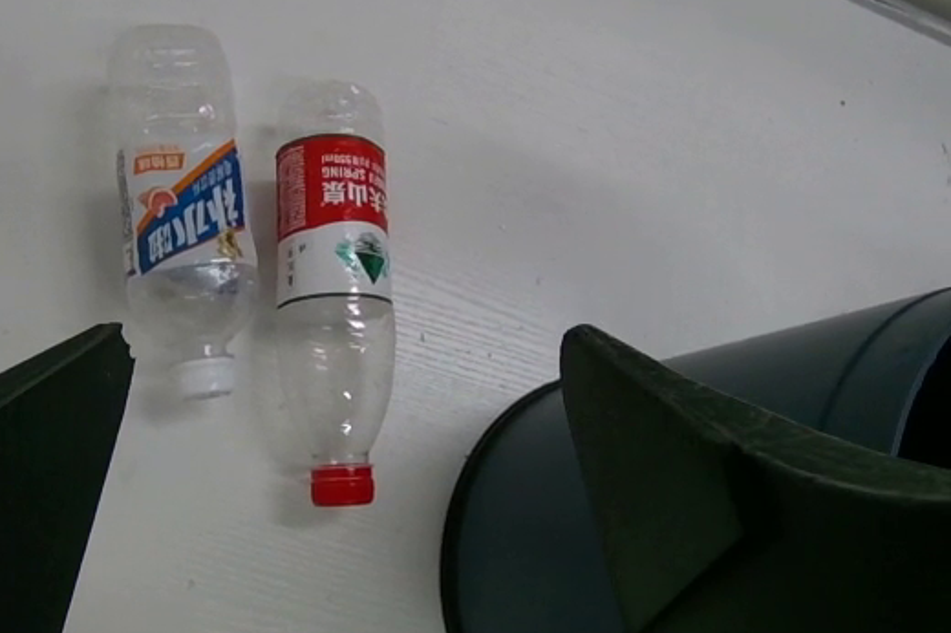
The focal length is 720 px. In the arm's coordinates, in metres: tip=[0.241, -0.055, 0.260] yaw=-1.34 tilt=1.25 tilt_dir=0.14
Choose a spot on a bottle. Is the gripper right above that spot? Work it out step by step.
Bottle: pixel (335, 313)
Where the gripper would land: (239, 451)
Offset right in the image ~ 0.041 m
Offset up in the image ~ 0.064 m
Image right, in the arm's axes = (cos(yaw), sin(yaw)) = (cos(-1.34), sin(-1.34)) = (0.229, -0.973)
Image up, in the arm's axes = (-sin(yaw), cos(yaw)) = (0.973, 0.229)
Move = offset right * image right + offset up * image up = 0.041 * (0.229, -0.973) + 0.064 * (0.973, 0.229) = (0.072, -0.025) m
New position = tip + move = (0.241, -0.055) + (0.072, -0.025) = (0.313, -0.080) m
Length of the move = sqrt(0.072**2 + (-0.025)**2) = 0.076 m
Lined up (within 0.02 m)? 0.076 >= 0.02, so no
